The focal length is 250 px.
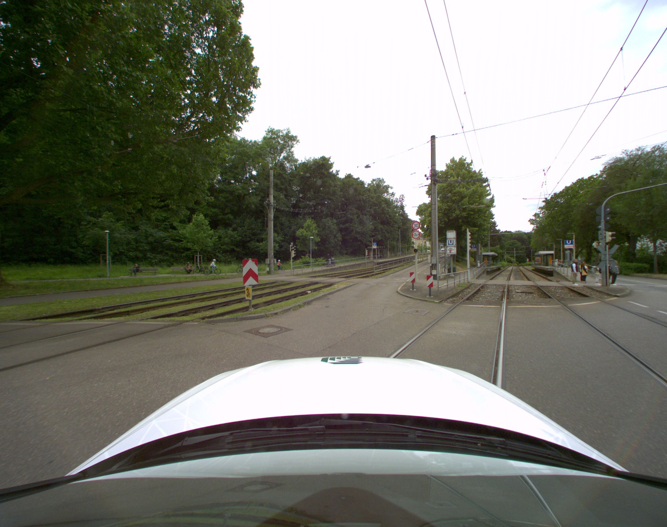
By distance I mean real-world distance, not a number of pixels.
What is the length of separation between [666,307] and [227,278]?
24.3 metres

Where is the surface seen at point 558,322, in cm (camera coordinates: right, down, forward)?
(552, 149, 626)

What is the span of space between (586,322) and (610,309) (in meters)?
3.07

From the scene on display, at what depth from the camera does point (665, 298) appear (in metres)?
11.0

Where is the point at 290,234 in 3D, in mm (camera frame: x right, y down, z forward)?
(-7437, -4242, 39323)

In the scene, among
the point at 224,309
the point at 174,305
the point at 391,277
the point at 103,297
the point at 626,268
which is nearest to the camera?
the point at 224,309

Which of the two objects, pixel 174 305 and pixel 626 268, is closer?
pixel 174 305

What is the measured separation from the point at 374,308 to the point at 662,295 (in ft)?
48.1

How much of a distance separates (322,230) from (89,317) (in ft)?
113

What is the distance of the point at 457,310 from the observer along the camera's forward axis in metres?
7.86

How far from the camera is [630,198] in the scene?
29198 mm

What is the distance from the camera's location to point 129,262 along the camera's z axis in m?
31.7

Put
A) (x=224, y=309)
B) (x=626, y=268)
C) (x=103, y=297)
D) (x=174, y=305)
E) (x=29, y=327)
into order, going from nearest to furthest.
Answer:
(x=29, y=327) → (x=224, y=309) → (x=174, y=305) → (x=103, y=297) → (x=626, y=268)

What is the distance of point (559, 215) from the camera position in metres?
50.2

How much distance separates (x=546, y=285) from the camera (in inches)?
652

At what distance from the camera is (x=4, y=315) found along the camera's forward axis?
7.38 m

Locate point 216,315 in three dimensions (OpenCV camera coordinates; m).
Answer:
(-3.73, 1.62, 7.63)

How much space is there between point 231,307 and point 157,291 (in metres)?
7.09

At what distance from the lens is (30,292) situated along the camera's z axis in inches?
472

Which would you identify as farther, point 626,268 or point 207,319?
point 626,268

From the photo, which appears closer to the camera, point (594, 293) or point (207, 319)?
point (207, 319)

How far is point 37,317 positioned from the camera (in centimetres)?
734

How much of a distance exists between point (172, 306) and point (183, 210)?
40.5 feet
